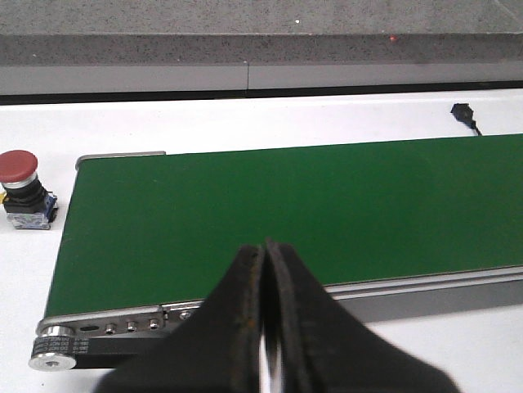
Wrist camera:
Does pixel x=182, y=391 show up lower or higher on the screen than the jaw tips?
In the camera image, pixel x=182, y=391 appears lower than the jaw tips.
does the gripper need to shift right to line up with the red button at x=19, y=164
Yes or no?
No.
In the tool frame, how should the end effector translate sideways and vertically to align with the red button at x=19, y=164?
It's 20.7 cm to the left and 3.9 cm down in the gripper's frame.
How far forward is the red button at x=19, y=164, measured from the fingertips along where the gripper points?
Close to 24.1 cm.
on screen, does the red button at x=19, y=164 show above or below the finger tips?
The red button at x=19, y=164 appears above the finger tips in the photo.
